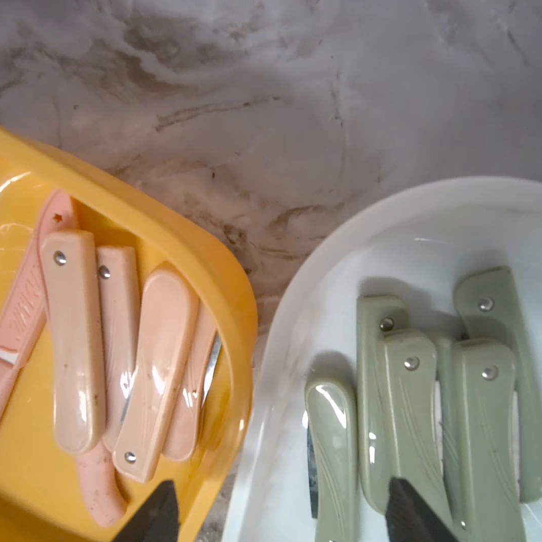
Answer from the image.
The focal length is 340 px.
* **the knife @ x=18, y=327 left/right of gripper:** left
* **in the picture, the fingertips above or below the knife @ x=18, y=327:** below
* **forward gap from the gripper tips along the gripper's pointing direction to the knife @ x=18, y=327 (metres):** 0.08
